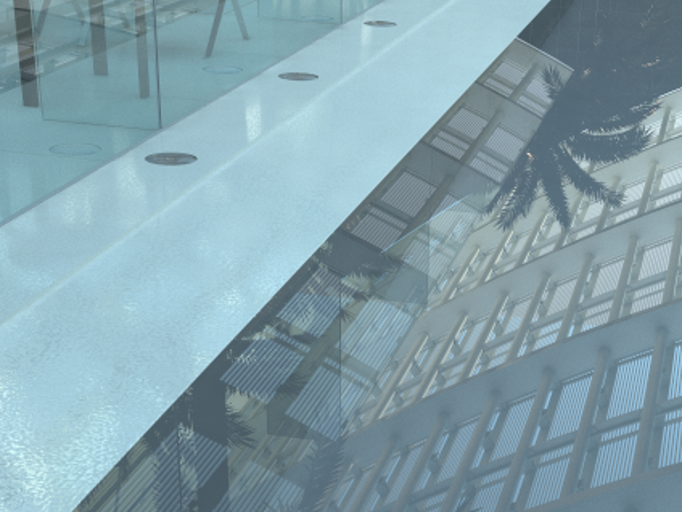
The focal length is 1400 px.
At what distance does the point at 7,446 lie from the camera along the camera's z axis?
3.30 m

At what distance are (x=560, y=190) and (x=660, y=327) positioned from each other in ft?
4.85

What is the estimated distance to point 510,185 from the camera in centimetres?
557

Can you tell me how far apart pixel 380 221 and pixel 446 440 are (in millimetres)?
1802

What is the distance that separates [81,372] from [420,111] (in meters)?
3.33

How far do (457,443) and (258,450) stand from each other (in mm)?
476

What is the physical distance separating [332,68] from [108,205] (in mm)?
2629

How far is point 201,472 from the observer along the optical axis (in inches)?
126

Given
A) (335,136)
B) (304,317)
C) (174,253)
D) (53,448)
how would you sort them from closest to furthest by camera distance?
1. (53,448)
2. (304,317)
3. (174,253)
4. (335,136)

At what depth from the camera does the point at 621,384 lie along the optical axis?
3.71 meters

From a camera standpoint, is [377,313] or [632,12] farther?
[632,12]

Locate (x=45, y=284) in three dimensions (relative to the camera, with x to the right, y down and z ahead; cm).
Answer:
(-85, 9, 426)

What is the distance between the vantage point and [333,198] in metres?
5.32

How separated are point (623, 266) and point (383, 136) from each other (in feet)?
6.04

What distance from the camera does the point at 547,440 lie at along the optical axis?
11.1ft

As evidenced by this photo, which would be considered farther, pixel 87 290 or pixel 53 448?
pixel 87 290

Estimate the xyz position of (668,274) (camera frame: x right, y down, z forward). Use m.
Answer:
(1.08, 0.05, 4.59)

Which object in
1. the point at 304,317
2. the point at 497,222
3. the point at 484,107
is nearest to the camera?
the point at 304,317

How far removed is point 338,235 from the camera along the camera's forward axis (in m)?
4.91

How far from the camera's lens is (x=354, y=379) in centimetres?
373

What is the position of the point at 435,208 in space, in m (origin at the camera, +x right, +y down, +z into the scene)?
(0.35, -0.17, 5.25)

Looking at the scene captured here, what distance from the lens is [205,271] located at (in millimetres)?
4492

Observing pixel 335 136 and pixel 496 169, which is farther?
pixel 335 136
